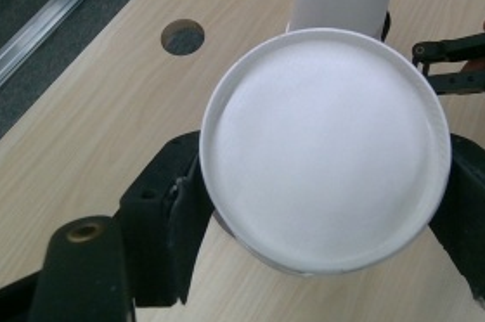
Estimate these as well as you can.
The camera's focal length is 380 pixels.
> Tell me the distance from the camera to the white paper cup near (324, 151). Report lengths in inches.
3.3
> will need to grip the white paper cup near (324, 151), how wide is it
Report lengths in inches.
2.1
